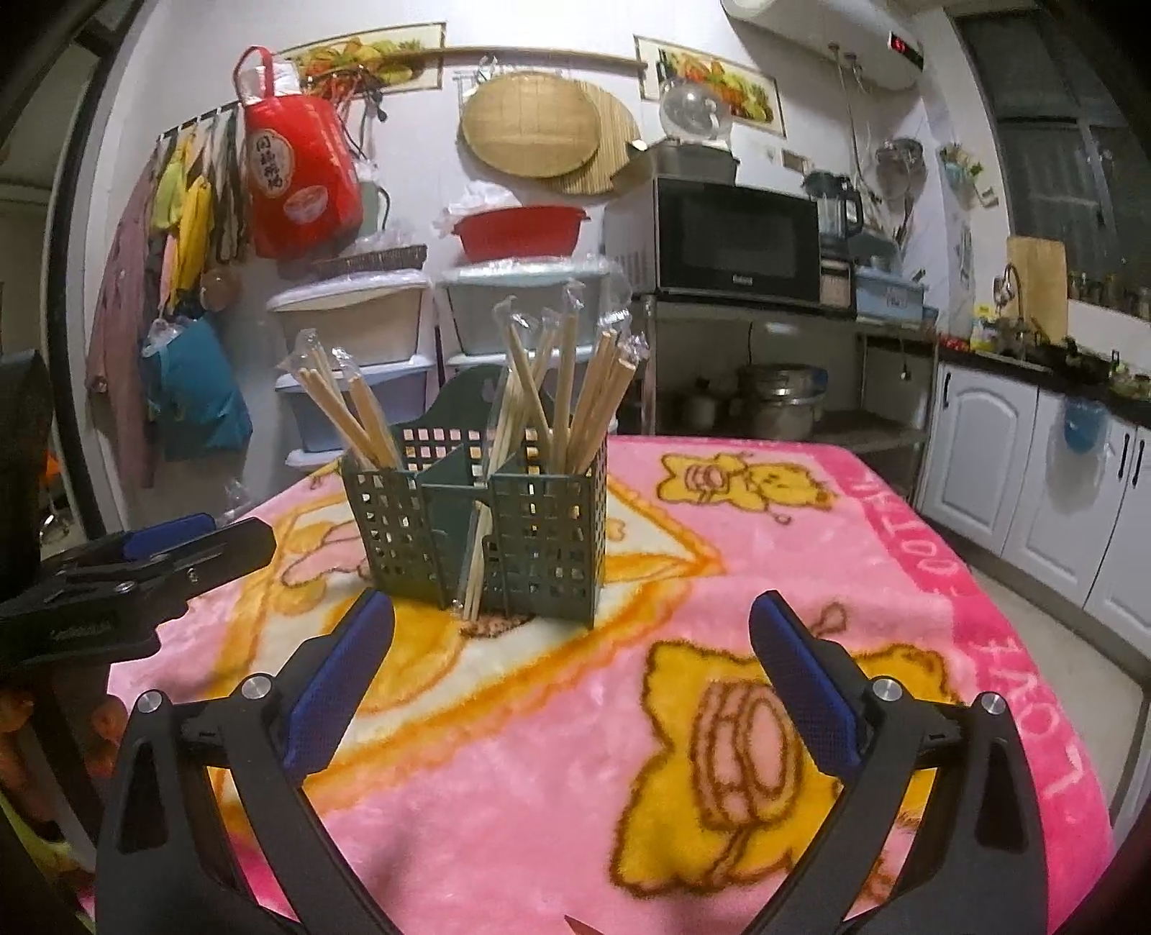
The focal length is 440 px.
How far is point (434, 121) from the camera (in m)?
0.874
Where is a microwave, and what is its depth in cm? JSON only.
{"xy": [685, 238], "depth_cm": 79.8}
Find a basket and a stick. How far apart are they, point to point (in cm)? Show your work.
Basket: at (414, 517), depth ≈ 28.1 cm
Stick: at (561, 426), depth ≈ 25.2 cm
Difference across the image ≈ 11.4 cm
Depth difference = 28.1 − 25.2 = 2.9 cm
Total distance = √(difference across the image² + depth difference²) = √(11.4² + 2.9²) = 11.8 cm
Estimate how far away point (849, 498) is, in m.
0.429
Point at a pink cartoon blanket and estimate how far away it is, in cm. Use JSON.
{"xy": [625, 777], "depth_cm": 16.9}
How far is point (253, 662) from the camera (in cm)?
22.8
